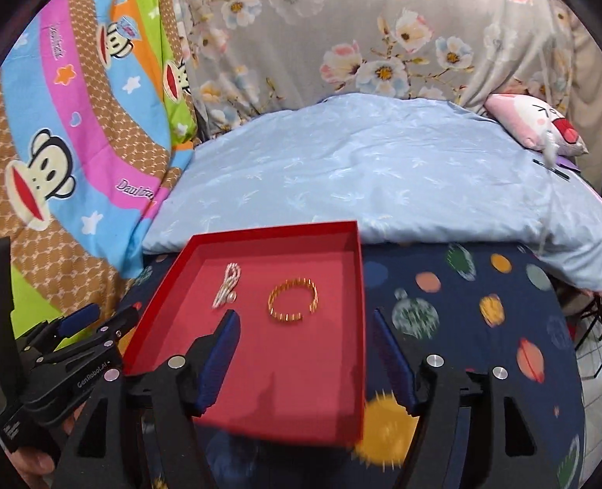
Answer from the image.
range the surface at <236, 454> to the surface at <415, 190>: 411 millimetres
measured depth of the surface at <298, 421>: 166 millimetres
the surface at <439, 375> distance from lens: 62 millimetres
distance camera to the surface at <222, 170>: 556 millimetres
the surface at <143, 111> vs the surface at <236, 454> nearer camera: The surface at <236, 454>
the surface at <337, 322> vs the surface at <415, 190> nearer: The surface at <337, 322>
